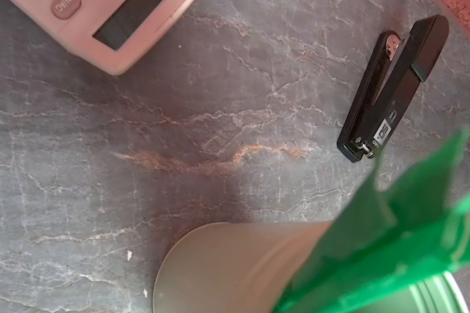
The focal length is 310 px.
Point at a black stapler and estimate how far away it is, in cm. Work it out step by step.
Pixel: (398, 65)
Opposite edges: (365, 70), (412, 97)
Size in the image = √((412 - 365)² + (97 - 70)²) = 54 px
Actual size ≈ 5.7 cm
Depth = focal length · actual size / size in the image = 310 · 5.7 / 54 = 32.7 cm
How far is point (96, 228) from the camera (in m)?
0.21
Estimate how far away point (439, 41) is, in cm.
30.1
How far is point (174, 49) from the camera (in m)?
0.23
